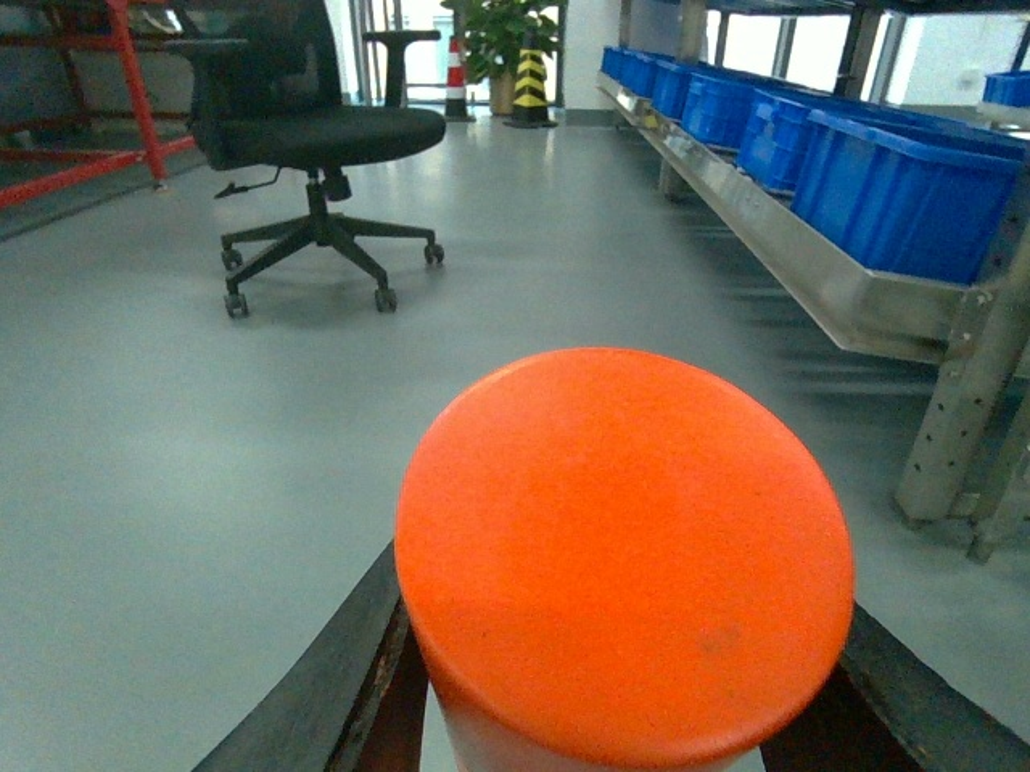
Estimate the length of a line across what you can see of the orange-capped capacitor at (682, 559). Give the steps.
Real size: about 4.5 cm
Endpoints: (396, 559), (853, 559)
Apparent size = 853 - 396 = 457 px
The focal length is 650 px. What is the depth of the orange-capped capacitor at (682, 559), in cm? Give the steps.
Distance from the camera = focal length * real size / apparent size = 650 * 4.5 / 457 = 6.4 cm
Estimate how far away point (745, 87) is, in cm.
154.1
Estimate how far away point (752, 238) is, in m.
1.183
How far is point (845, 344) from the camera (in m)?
0.878
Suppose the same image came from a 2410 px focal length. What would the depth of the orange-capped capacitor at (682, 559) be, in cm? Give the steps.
Distance from the camera = focal length * real size / apparent size = 2410 * 4.5 / 457 = 23.7 cm
